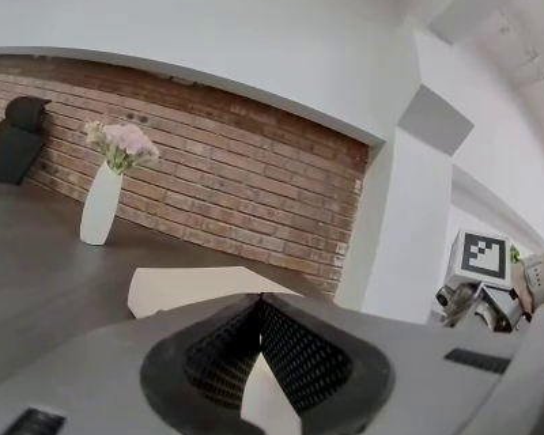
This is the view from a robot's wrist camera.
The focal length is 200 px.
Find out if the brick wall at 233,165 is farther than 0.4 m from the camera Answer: Yes.
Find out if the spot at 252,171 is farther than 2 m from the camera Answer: No.
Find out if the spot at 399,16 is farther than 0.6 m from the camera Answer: Yes.
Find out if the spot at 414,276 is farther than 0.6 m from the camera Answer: Yes.
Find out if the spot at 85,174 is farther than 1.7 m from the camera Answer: No.
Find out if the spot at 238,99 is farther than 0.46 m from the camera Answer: Yes.
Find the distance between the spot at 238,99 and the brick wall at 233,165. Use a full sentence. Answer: Taking depth into account, the spot at 238,99 and the brick wall at 233,165 are 0.326 m apart.
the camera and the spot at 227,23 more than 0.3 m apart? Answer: Yes.
